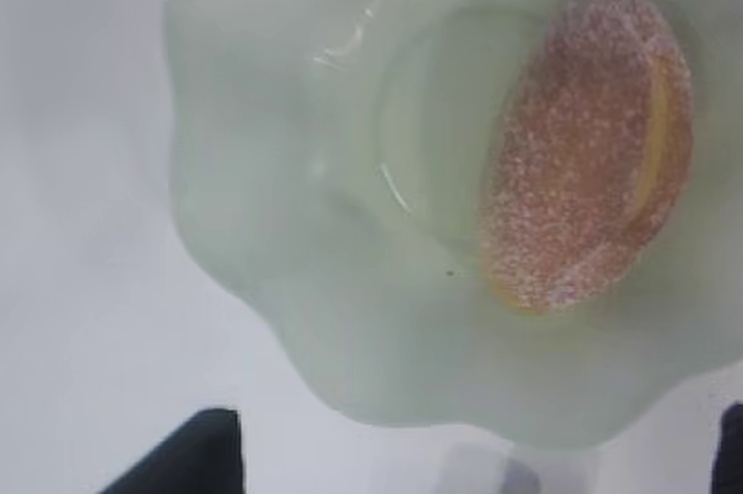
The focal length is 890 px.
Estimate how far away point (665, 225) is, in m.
0.33
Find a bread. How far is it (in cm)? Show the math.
Position in the image: (592, 154)
Endpoints: (539, 313), (644, 0)
Apparent size = √((644 − 539)² + (313 − 0)²) = 330 px
Real size ≈ 11.3 cm
Depth = focal length × real size / apparent size = 890 × 11.3 / 330 = 30.5 cm
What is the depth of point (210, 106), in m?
0.29
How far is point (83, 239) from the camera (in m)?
0.34
